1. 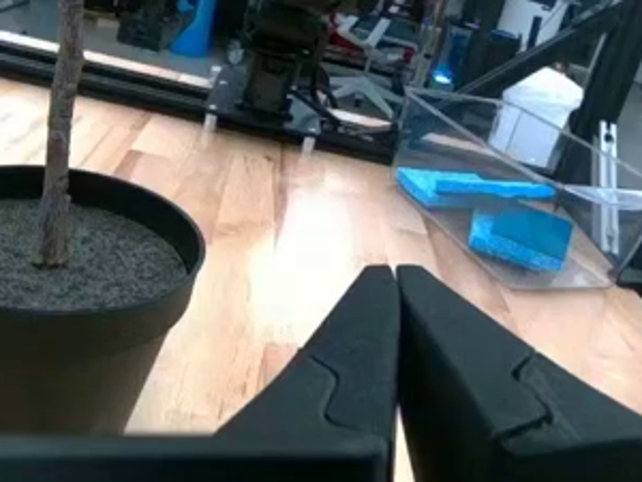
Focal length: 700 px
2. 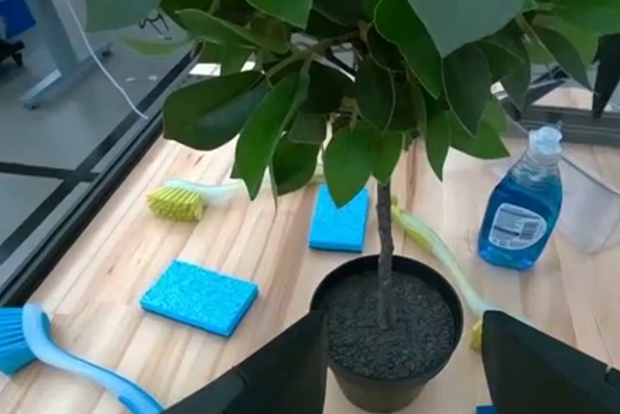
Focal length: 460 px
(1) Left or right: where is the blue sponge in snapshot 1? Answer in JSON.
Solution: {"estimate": "right"}
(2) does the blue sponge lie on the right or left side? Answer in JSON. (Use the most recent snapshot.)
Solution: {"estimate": "left"}
